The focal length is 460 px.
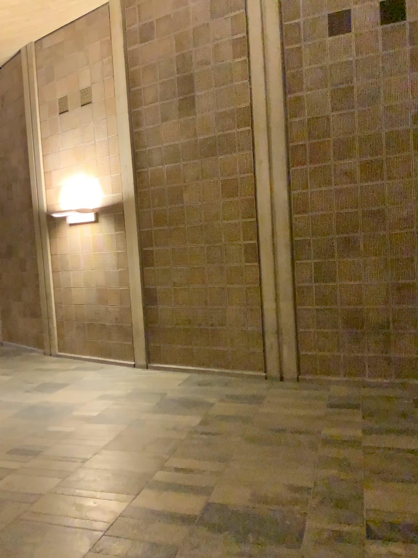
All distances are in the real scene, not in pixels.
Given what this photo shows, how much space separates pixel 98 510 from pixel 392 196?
382cm

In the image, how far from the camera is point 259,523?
2523 mm

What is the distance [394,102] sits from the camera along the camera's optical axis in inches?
180

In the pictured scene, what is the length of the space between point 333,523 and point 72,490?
1.63m

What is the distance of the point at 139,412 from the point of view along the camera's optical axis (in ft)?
14.3

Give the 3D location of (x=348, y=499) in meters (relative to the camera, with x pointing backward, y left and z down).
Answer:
(-2.70, -0.82, 1.32)

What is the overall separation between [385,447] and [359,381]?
156 centimetres

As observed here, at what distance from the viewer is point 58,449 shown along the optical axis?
362 cm

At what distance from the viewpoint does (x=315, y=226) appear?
4.97m

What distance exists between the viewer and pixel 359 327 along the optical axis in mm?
4863

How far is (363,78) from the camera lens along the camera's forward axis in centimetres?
471

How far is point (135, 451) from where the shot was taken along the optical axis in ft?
11.5

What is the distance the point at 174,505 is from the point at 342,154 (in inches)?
145

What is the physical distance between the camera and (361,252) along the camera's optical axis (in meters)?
4.80

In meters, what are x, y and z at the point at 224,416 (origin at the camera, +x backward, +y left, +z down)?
(-4.14, -0.15, 1.29)

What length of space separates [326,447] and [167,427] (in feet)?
4.39

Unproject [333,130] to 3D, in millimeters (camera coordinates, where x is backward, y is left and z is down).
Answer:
(-4836, -1308, -1485)
